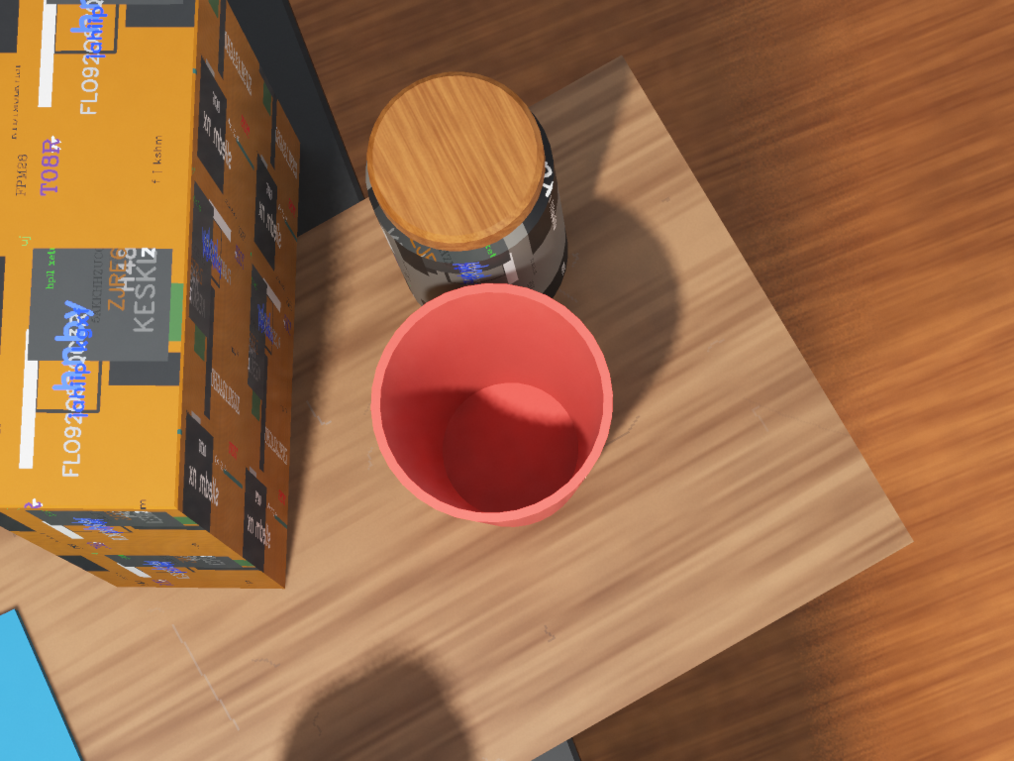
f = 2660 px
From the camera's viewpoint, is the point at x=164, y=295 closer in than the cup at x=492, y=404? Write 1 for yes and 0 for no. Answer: 1
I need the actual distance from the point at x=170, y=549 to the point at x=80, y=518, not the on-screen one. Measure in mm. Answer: 74 millimetres
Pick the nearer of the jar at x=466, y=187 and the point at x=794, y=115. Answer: The jar at x=466, y=187
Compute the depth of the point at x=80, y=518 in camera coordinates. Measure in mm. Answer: 777 millimetres
